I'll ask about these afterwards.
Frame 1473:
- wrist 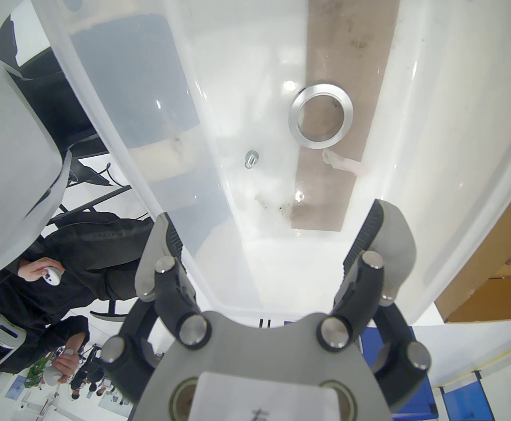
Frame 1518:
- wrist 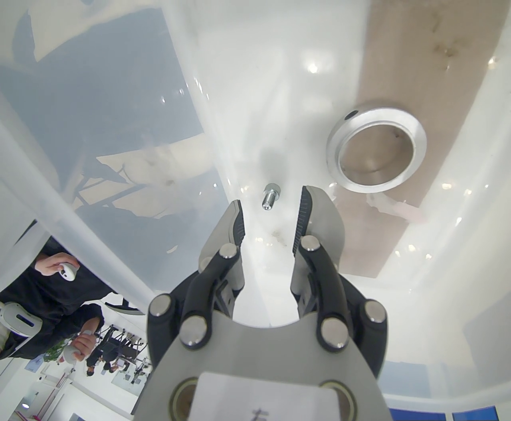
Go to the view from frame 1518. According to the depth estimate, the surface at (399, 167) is 11 centimetres from the camera.
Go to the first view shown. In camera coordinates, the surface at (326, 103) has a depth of 15 centimetres.
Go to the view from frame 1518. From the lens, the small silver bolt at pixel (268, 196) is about 14 centimetres away.
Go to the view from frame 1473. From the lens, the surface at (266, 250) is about 28 centimetres away.
